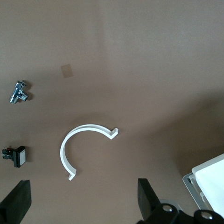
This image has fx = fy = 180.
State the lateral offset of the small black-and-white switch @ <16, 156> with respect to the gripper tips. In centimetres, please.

left 20.2 centimeters

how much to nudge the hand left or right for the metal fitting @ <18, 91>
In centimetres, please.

left 18.1 centimeters

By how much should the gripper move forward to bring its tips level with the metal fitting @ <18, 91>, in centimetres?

around 28.3 centimeters

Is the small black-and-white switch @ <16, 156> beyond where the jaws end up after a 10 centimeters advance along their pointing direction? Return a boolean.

true

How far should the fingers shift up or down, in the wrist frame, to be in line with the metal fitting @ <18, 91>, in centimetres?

up 9.2 centimeters

